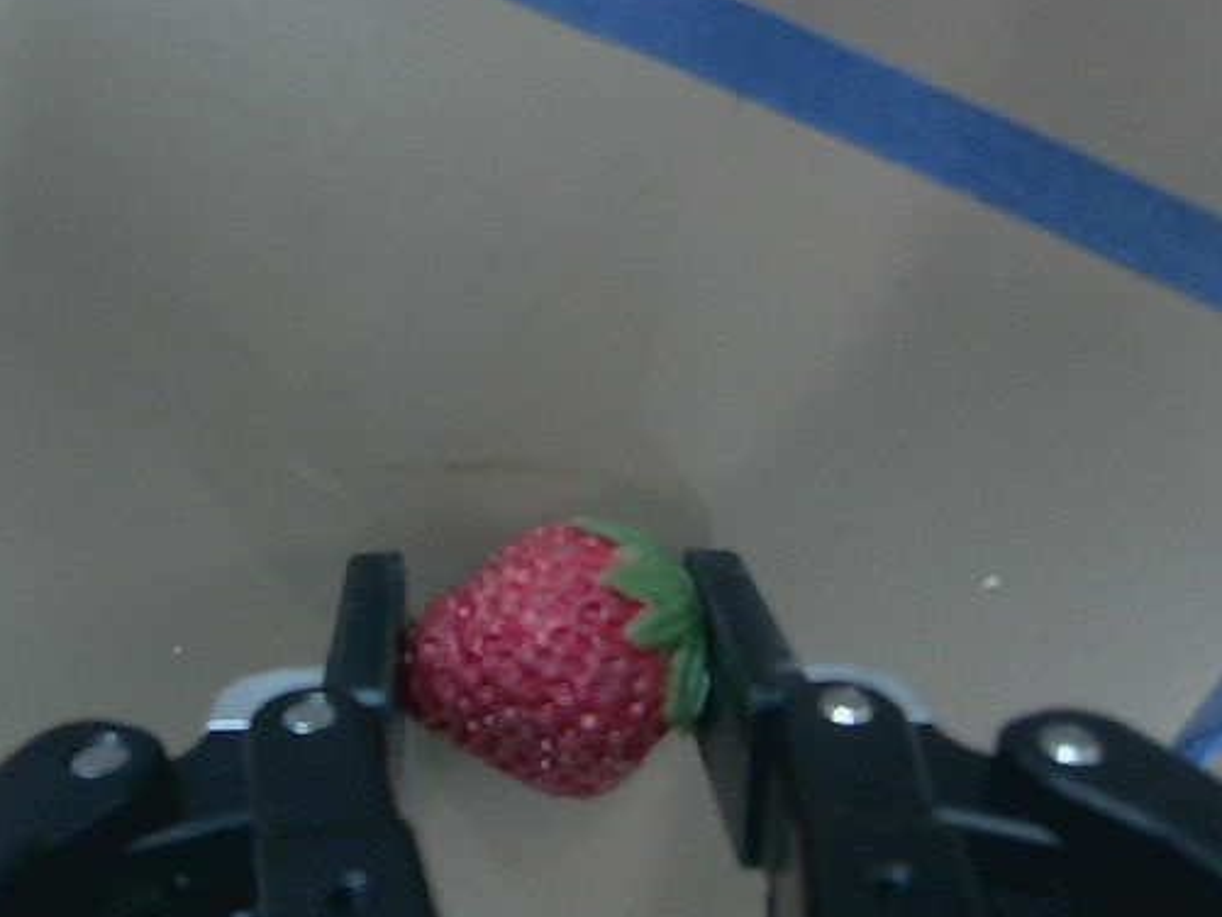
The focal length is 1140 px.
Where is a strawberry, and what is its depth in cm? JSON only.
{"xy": [559, 662], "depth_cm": 13.3}
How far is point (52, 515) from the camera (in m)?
0.156
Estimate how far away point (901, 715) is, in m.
0.108
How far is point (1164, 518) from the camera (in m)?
0.146
